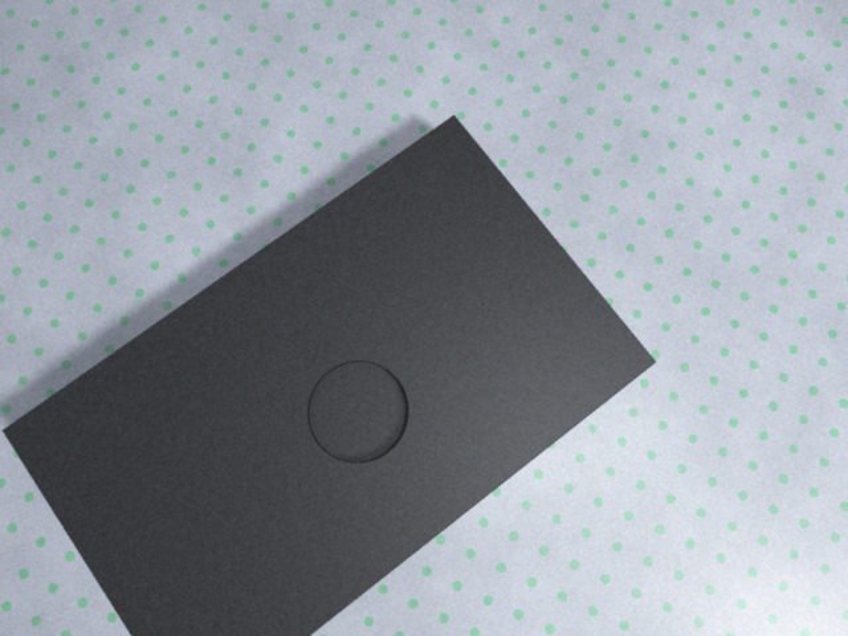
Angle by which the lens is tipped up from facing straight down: 10 degrees
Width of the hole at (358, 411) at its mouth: 3.8 centimetres
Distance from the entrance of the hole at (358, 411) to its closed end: 0.5 centimetres
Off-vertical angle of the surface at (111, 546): 90 degrees
